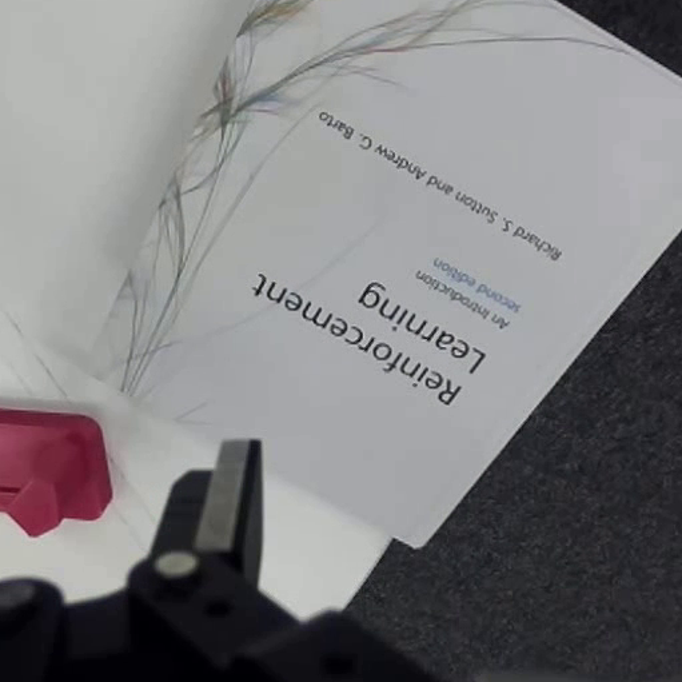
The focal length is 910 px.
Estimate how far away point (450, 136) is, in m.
0.34
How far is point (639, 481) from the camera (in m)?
1.34
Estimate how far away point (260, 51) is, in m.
0.34
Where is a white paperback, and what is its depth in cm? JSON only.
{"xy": [451, 168], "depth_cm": 35.1}
